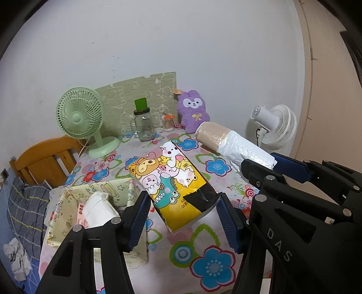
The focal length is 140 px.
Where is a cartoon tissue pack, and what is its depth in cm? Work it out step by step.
Location: (172, 180)
Opposite edges: (152, 200), (197, 169)
Apparent span = √((197 − 152)² + (200 − 169)²) = 55 px
Physical span ≈ 4.5 cm
Depth = focal length × physical span / apparent span = 140 × 4.5 / 55 = 11.5 cm
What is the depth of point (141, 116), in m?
0.544
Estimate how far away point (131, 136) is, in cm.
67.3
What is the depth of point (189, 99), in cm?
61.5
